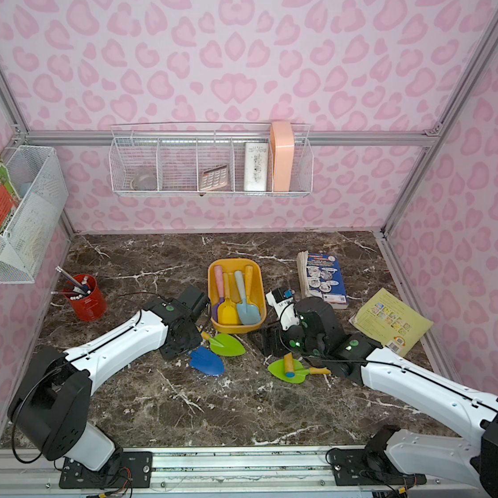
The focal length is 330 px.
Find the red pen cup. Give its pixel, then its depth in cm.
(81, 290), 97.1 cm
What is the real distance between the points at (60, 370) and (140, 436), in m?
0.42
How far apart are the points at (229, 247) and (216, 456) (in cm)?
65.4
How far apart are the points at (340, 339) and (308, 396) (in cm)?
29.4
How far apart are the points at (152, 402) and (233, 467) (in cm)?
24.7
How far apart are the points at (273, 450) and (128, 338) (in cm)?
49.3
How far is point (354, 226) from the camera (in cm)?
127.1
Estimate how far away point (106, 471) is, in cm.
65.2
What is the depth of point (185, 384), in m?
0.88
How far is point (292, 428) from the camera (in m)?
0.81
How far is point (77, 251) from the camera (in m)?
1.19
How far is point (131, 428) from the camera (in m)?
0.81
